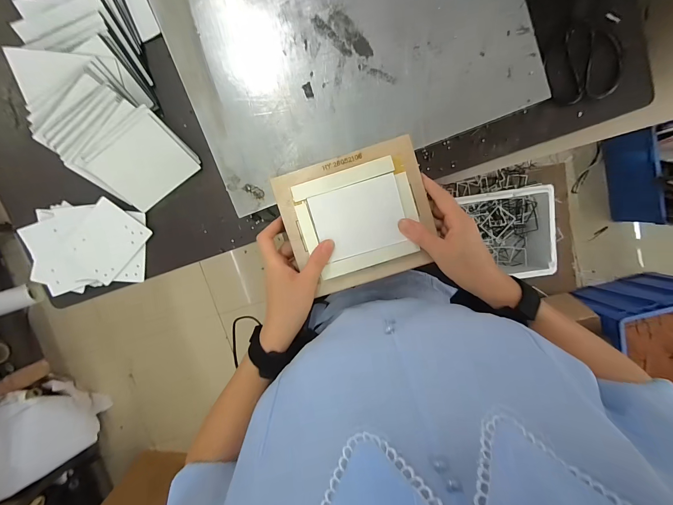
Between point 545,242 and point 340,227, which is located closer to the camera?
point 340,227

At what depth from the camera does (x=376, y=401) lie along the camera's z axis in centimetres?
23.1

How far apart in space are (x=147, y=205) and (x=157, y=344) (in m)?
1.368

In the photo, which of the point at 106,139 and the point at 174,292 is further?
the point at 174,292

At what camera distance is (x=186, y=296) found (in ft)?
4.807

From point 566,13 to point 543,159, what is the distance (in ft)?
4.211

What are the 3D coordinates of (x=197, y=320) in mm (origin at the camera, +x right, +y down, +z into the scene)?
(-703, 343, 1478)

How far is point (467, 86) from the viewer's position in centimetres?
36.1

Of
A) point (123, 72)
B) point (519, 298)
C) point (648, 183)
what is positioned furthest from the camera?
point (648, 183)

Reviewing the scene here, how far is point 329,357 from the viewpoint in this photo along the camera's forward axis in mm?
286

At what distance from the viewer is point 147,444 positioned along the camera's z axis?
1507 millimetres

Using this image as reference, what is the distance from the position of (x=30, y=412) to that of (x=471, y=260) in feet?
6.032

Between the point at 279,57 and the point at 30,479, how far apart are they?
77.18 inches

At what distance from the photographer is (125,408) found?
149.1cm

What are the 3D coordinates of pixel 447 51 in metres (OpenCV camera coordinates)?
(0.136, -0.245, 0.357)

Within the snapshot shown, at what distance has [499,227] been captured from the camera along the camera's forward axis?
1.167 metres

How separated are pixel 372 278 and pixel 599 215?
5.569 feet

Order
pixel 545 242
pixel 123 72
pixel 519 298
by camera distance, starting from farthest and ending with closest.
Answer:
1. pixel 545 242
2. pixel 123 72
3. pixel 519 298

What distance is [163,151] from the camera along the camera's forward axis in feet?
1.241

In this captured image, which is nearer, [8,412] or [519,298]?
[519,298]

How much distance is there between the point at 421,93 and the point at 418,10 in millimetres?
93

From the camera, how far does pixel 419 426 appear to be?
208 mm

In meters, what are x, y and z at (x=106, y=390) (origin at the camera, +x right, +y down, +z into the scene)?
(-1.173, 0.703, 1.494)
